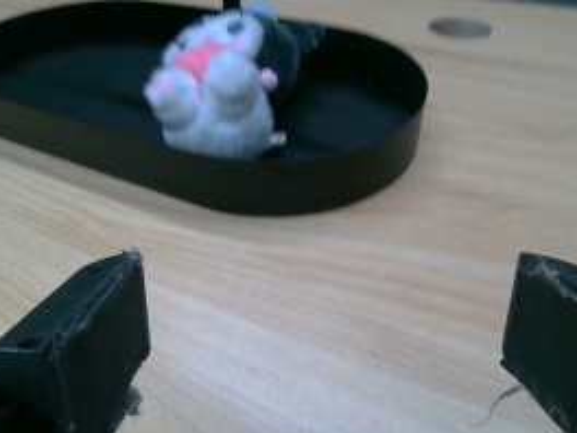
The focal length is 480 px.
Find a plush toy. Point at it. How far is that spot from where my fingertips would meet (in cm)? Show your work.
Where the fingertips would meet: pixel (325, 289), depth ≈ 11.2 cm
Plush toy: pixel (226, 75), depth ≈ 20.1 cm
Ahead = object depth − fingertip depth = 20.1 − 11.2 = 8.9 cm
Right of the fingertips ≈ -3.5 cm
Down from the fingertips ≈ -8.6 cm
Straight-line distance = √(ahead² + right² + down²) = √(8.9² + (-3.5)² + (-8.6)²) = 12.9 cm
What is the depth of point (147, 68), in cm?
32.9
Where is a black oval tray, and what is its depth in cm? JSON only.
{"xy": [51, 71], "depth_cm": 33.1}
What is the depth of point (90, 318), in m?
0.074
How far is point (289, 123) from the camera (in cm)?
27.0
